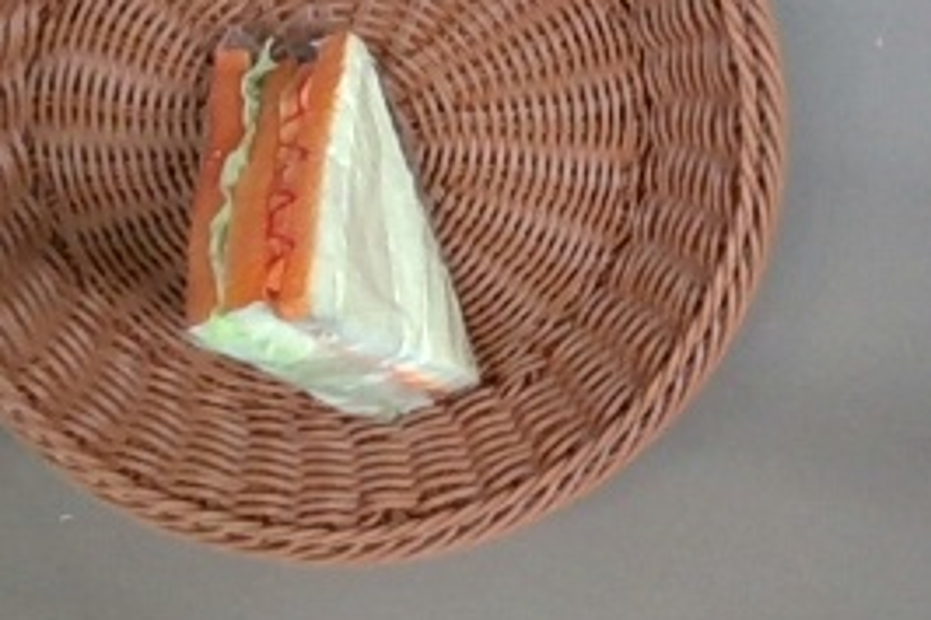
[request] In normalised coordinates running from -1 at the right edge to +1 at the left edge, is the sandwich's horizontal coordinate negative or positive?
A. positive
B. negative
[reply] A.
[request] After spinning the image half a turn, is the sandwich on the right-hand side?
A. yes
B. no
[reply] A.
